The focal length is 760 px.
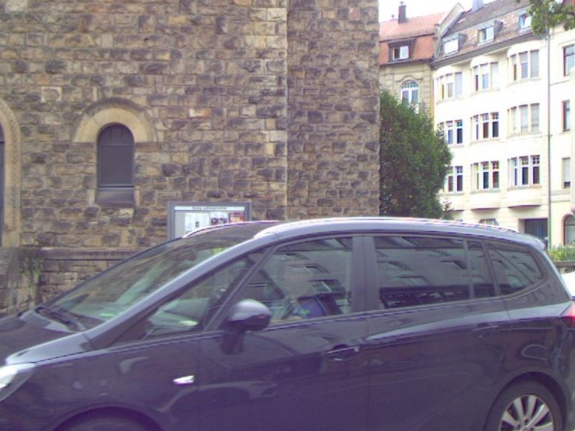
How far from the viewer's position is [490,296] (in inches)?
195

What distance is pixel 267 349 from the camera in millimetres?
4022

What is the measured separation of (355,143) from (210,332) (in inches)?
527

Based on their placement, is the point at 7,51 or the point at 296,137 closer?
the point at 7,51

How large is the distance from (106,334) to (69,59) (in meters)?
10.6

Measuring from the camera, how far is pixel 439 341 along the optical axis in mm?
4655

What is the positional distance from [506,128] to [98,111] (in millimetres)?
46250

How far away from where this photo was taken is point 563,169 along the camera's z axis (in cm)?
5177

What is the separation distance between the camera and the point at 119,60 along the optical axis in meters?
13.5

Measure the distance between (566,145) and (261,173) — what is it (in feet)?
136

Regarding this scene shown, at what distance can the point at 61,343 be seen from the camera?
3559mm

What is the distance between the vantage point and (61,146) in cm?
1338

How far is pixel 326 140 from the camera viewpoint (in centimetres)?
1700

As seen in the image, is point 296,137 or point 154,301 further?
point 296,137

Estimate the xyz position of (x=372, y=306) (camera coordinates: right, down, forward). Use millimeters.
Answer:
(487, 508, 4433)

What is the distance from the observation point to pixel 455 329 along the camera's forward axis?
4666mm

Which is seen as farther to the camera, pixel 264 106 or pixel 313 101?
pixel 313 101

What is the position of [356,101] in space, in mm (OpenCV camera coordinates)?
(1519, -2421, 17097)

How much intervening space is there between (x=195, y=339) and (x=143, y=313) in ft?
1.01

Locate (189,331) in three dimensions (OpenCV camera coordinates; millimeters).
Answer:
(-509, 579, 3932)

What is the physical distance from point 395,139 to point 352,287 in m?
18.4

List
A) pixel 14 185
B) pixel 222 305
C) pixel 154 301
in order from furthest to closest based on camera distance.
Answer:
pixel 14 185
pixel 222 305
pixel 154 301

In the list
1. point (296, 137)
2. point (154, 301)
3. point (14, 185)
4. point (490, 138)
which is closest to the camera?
point (154, 301)
